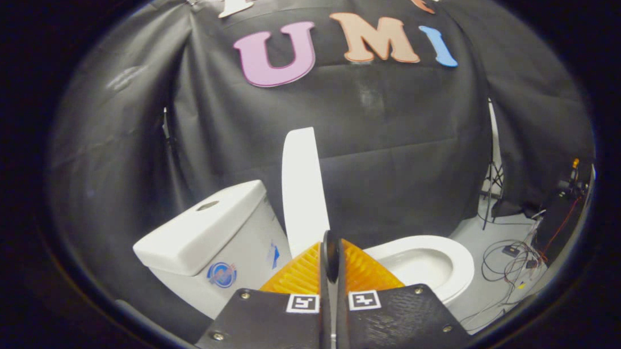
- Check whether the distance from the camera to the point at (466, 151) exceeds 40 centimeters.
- Yes.
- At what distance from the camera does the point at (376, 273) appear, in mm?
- Maybe 90 millimeters.
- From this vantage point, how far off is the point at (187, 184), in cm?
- That's 54.5 centimeters.
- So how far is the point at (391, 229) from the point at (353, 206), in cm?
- approx 23.1 centimeters
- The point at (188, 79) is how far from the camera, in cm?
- Estimated at 51.3 centimeters.
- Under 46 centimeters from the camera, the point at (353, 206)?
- No.
